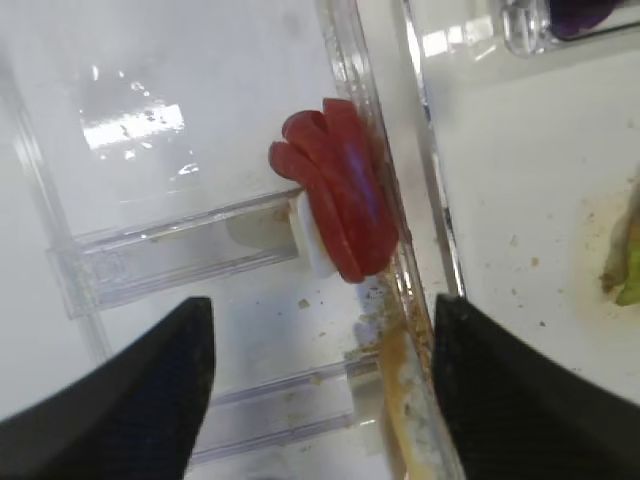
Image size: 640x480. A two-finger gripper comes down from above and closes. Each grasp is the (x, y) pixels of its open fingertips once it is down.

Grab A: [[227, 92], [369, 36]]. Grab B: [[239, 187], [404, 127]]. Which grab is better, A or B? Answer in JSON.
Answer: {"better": "B", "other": "misses"}

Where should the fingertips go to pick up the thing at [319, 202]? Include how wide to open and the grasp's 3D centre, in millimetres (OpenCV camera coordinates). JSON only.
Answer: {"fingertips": [[266, 214], [398, 169]], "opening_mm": 65, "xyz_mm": [5, -11, 227]}

